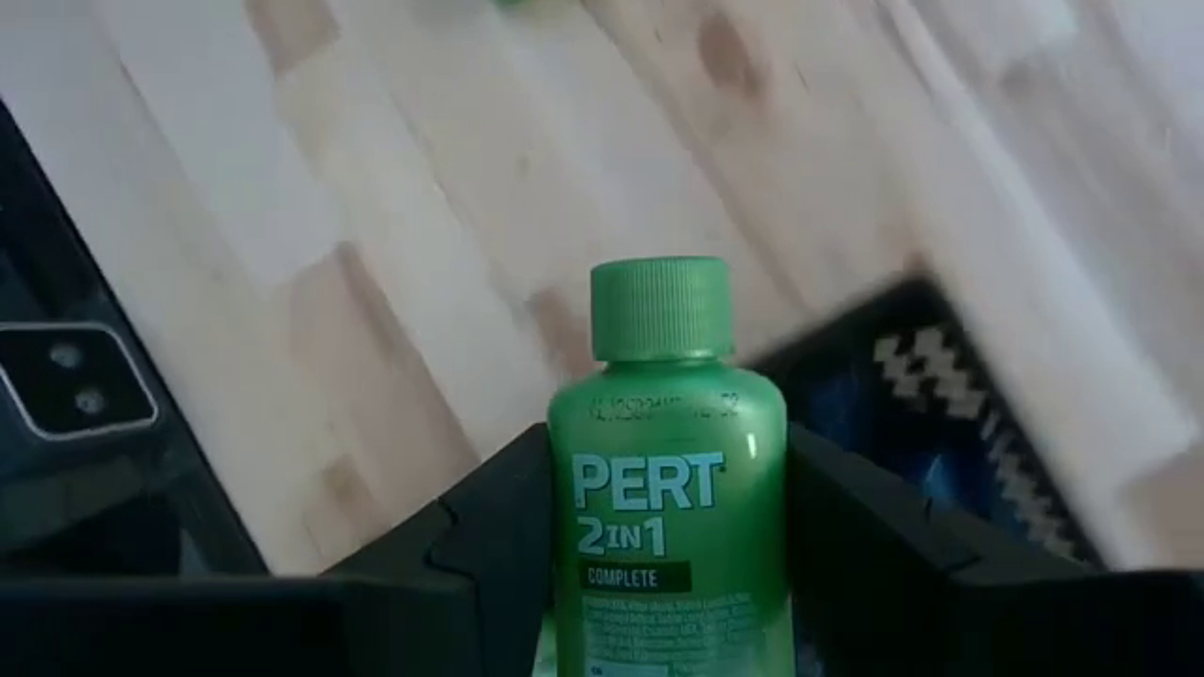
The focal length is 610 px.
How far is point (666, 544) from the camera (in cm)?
8.2
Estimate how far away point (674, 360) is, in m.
0.088
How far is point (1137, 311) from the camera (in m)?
0.207
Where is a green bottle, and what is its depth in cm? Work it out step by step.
Location: (666, 425)
Edge pixels: (555, 472), (783, 465)
Size in pixels = sqrt((783 - 555)**2 + (472 - 465)**2) = 228 px
Physical size ~ 3.3 cm
Distance from the camera = focal length * physical size / size in pixels = 610 * 3.3 / 228 = 8.8 cm
